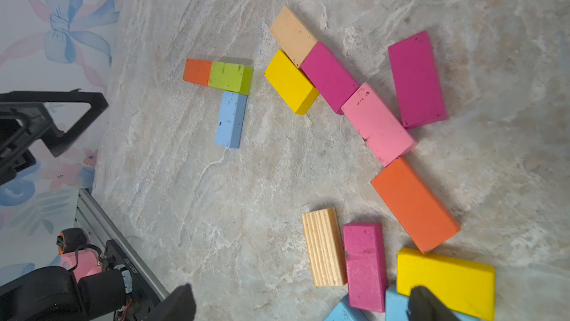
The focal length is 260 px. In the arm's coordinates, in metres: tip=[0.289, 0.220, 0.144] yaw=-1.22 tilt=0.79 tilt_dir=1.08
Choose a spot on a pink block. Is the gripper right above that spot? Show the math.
Pink block: pixel (411, 53)
Going straight down, the gripper lands at: (402, 235)
Offset right in the picture ~ 0.015 m
Offset up in the picture ~ 0.129 m
Picture right, in the arm's axes = (cos(yaw), sin(yaw)) = (cos(-1.22), sin(-1.22)) = (0.344, -0.939)
Picture up, in the arm's axes = (-sin(yaw), cos(yaw)) = (0.939, 0.344)
Move = offset right * picture right + offset up * picture up = 0.015 * (0.344, -0.939) + 0.129 * (0.939, 0.344) = (0.126, 0.030) m
Goal = tip + move = (0.289, 0.220) + (0.126, 0.030) = (0.415, 0.250) m
Length of the move = sqrt(0.126**2 + 0.030**2) = 0.130 m
Lined up (within 0.02 m)? 0.130 >= 0.02, so no
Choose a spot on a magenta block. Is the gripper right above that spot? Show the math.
Magenta block: pixel (362, 235)
Going straight down, the gripper lands at: (402, 235)
Offset right in the picture ~ -0.027 m
Offset up in the picture ~ 0.000 m
Picture right, in the arm's axes = (cos(yaw), sin(yaw)) = (cos(-1.22), sin(-1.22)) = (0.344, -0.939)
Picture up, in the arm's axes = (-sin(yaw), cos(yaw)) = (0.939, 0.344)
Move = offset right * picture right + offset up * picture up = -0.027 * (0.344, -0.939) + 0.000 * (0.939, 0.344) = (-0.009, 0.025) m
Goal = tip + move = (0.289, 0.220) + (-0.009, 0.025) = (0.280, 0.245) m
Length of the move = sqrt((-0.009)**2 + 0.025**2) = 0.027 m
Lined up (within 0.02 m)? 0.027 >= 0.02, so no
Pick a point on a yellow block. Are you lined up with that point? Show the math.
Yellow block: pixel (460, 282)
Going straight down, the gripper lands at: (402, 235)
Offset right in the picture ~ 0.041 m
Offset up in the picture ~ -0.020 m
Picture right, in the arm's axes = (cos(yaw), sin(yaw)) = (cos(-1.22), sin(-1.22)) = (0.344, -0.939)
Picture up, in the arm's axes = (-sin(yaw), cos(yaw)) = (0.939, 0.344)
Move = offset right * picture right + offset up * picture up = 0.041 * (0.344, -0.939) + (-0.020) * (0.939, 0.344) = (-0.005, -0.045) m
Goal = tip + move = (0.289, 0.220) + (-0.005, -0.045) = (0.284, 0.175) m
Length of the move = sqrt((-0.005)**2 + (-0.045)**2) = 0.045 m
Lined up (within 0.02 m)? 0.045 >= 0.02, so no
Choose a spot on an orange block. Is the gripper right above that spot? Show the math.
Orange block: pixel (424, 217)
Going straight down, the gripper lands at: (402, 235)
Offset right in the picture ~ 0.020 m
Offset up in the picture ~ 0.017 m
Picture right, in the arm's axes = (cos(yaw), sin(yaw)) = (cos(-1.22), sin(-1.22)) = (0.344, -0.939)
Picture up, in the arm's axes = (-sin(yaw), cos(yaw)) = (0.939, 0.344)
Move = offset right * picture right + offset up * picture up = 0.020 * (0.344, -0.939) + 0.017 * (0.939, 0.344) = (0.023, -0.013) m
Goal = tip + move = (0.289, 0.220) + (0.023, -0.013) = (0.312, 0.207) m
Length of the move = sqrt(0.023**2 + (-0.013)**2) = 0.026 m
Lined up (within 0.02 m)? 0.026 >= 0.02, so no
